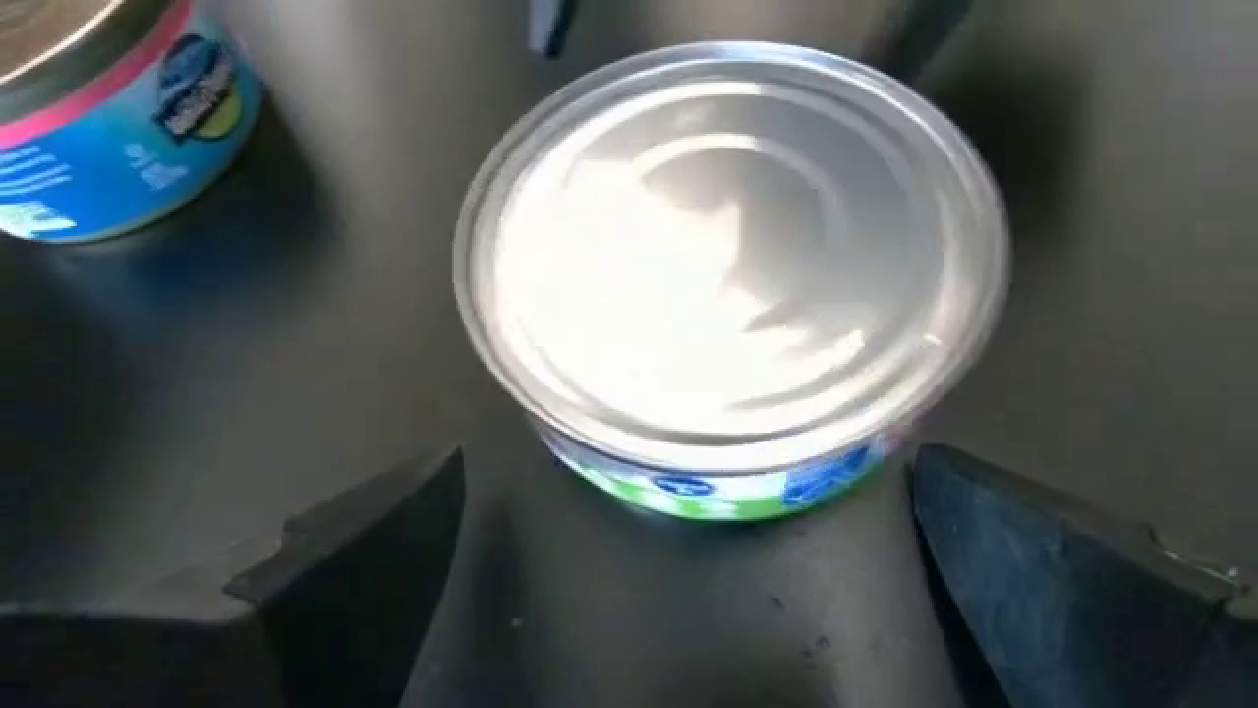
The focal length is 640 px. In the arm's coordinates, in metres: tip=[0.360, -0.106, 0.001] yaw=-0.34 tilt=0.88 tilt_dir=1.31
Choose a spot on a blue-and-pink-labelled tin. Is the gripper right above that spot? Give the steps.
Blue-and-pink-labelled tin: pixel (128, 81)
Spot straight below the gripper: (693, 471)
Gap right in the picture ≈ -0.123 m
Gap up in the picture ≈ 0.087 m
Picture right, in the arm's axes = (cos(yaw), sin(yaw)) = (cos(-0.34), sin(-0.34)) = (0.943, -0.333)
Picture up, in the arm's axes = (-sin(yaw), cos(yaw)) = (0.333, 0.943)
Move = gap right × picture right + gap up × picture up = -0.123 × (0.943, -0.333) + 0.087 × (0.333, 0.943) = (-0.087, 0.123) m
Goal = tip + move = (0.360, -0.106) + (-0.087, 0.123) = (0.273, 0.017) m
Distance to move = √((-0.087)² + 0.123²) = 0.151 m
Lined up (within 0.02 m)? 0.151 ≥ 0.02, so no
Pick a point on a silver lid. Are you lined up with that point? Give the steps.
Silver lid: pixel (732, 246)
Spot straight below the gripper: (693, 471)
Gap right in the picture ≈ 0.007 m
Gap up in the picture ≈ 0.023 m
Picture right, in the arm's axes = (cos(yaw), sin(yaw)) = (cos(-0.34), sin(-0.34)) = (0.943, -0.333)
Picture up, in the arm's axes = (-sin(yaw), cos(yaw)) = (0.333, 0.943)
Move = gap right × picture right + gap up × picture up = 0.007 × (0.943, -0.333) + 0.023 × (0.333, 0.943) = (0.014, 0.019) m
Goal = tip + move = (0.360, -0.106) + (0.014, 0.019) = (0.374, -0.087) m
Distance to move = √(0.014² + 0.019²) = 0.024 m
Lined up (within 0.02 m)? 0.024 ≥ 0.02, so no
